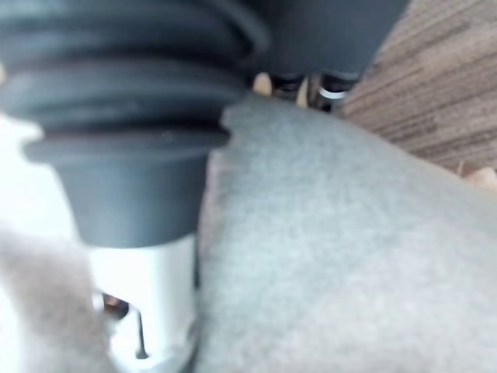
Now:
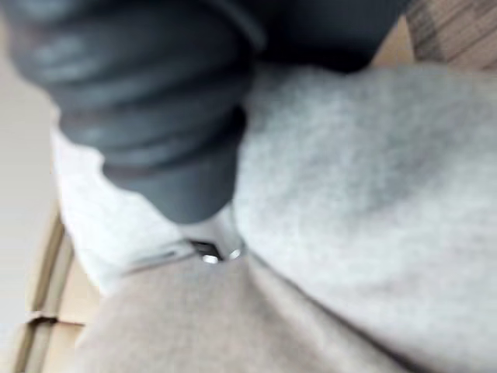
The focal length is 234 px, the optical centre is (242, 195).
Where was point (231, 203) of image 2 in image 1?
moved
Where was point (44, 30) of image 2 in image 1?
moved
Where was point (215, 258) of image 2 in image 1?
moved
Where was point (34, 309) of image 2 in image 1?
out of view
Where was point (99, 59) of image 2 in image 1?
moved
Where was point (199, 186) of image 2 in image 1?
moved
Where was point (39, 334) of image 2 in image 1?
out of view
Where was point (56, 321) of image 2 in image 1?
out of view
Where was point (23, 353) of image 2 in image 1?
out of view
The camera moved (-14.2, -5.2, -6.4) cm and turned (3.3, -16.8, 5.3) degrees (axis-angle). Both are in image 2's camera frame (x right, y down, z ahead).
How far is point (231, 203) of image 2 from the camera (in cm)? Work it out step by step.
In image 1: it moved, so can't triangulate
Depth by eye ≈ 7.7 cm
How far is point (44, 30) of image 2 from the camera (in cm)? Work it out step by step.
In image 1: it moved, so can't triangulate
Depth by eye ≈ 3.8 cm
